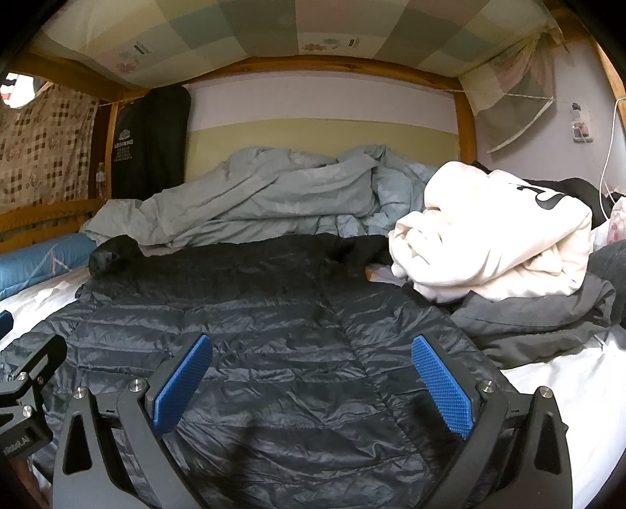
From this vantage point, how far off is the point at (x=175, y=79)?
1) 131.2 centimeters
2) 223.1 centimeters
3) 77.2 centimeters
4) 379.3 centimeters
3) 77.2 centimeters
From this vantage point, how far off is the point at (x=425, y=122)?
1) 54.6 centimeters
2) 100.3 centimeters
2) 100.3 centimeters
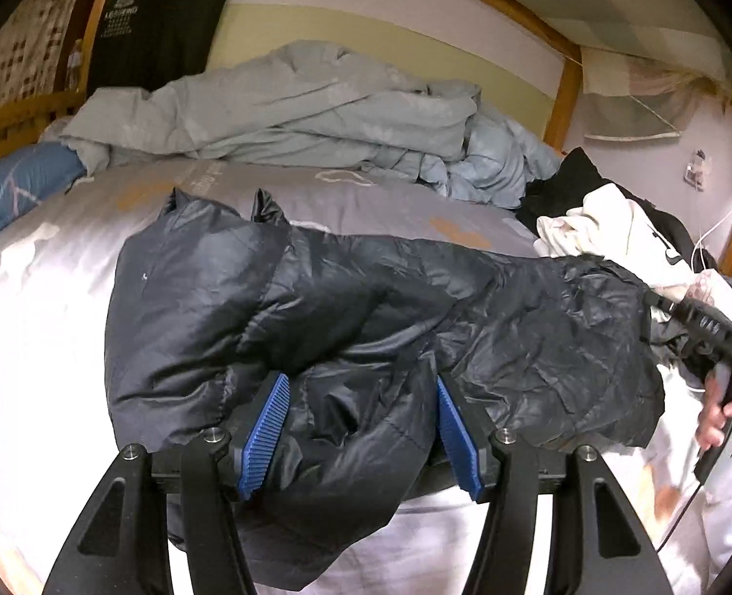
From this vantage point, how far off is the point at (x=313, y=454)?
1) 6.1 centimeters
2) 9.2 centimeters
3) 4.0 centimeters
2) 9.2 centimeters
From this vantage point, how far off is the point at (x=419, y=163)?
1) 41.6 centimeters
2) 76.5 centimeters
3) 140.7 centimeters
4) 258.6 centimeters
2) 76.5 centimeters
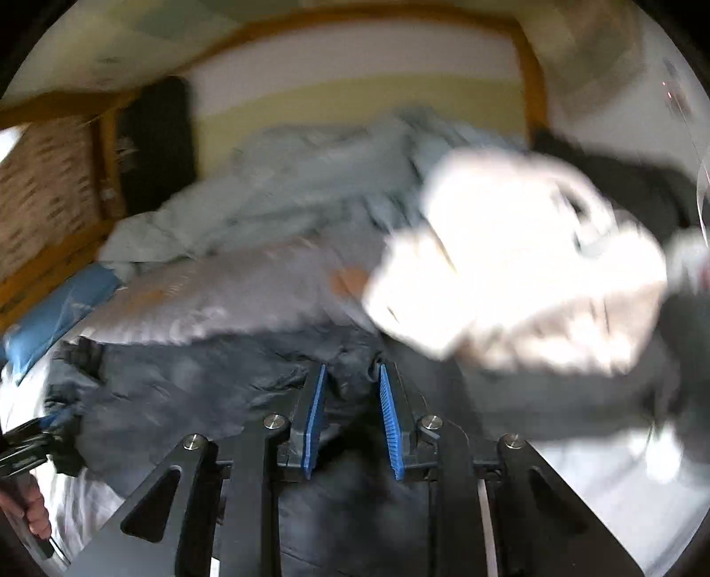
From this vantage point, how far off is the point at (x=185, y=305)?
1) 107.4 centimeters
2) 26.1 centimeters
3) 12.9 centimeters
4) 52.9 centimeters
4) 52.9 centimeters
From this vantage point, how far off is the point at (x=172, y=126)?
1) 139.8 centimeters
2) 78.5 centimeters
2) 78.5 centimeters
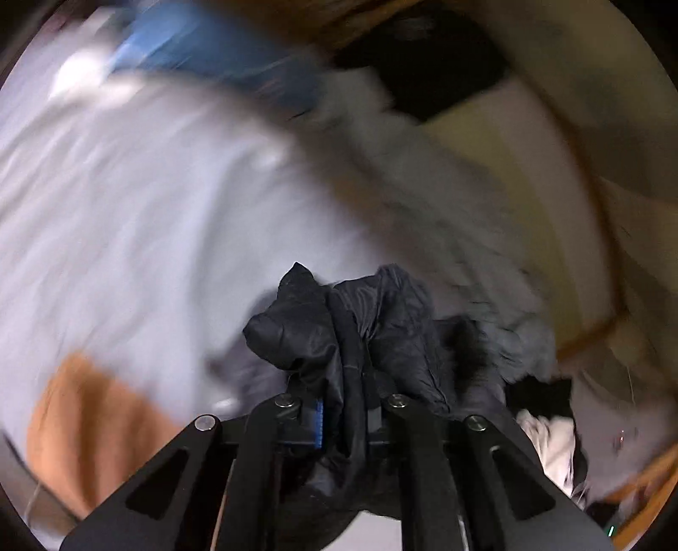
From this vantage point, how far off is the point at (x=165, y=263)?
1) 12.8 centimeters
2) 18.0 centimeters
1) 12.8 centimeters
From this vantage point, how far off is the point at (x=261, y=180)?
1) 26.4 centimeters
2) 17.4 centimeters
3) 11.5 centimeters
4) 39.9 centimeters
1) 26.4 centimeters
